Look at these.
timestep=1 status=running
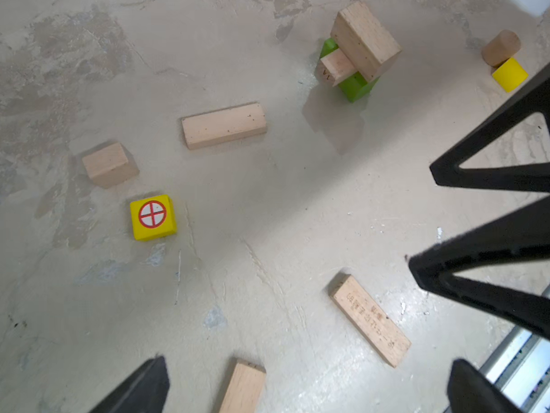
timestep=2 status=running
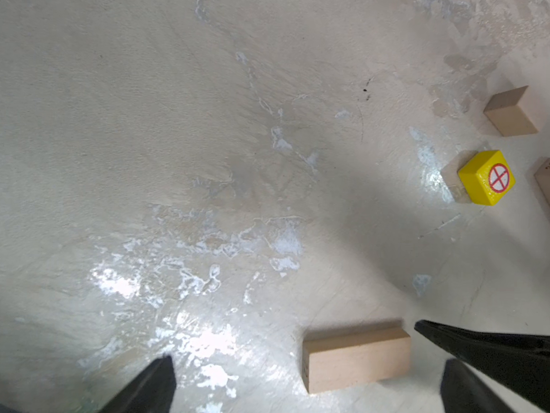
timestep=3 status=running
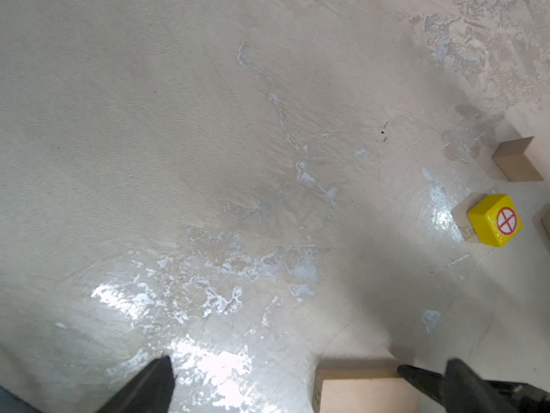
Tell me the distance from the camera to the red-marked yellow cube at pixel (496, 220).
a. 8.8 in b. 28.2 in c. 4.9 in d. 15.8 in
a. 8.8 in
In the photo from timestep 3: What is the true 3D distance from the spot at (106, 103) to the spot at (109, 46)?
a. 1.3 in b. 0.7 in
a. 1.3 in
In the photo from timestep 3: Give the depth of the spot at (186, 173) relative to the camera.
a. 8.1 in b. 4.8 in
a. 8.1 in
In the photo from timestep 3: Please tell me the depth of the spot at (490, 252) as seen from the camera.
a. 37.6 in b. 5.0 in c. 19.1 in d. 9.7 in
d. 9.7 in
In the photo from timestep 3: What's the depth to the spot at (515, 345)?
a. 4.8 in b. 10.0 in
b. 10.0 in
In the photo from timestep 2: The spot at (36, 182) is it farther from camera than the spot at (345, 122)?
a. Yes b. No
b. No
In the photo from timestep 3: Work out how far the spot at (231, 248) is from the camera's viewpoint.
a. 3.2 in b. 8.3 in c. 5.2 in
b. 8.3 in
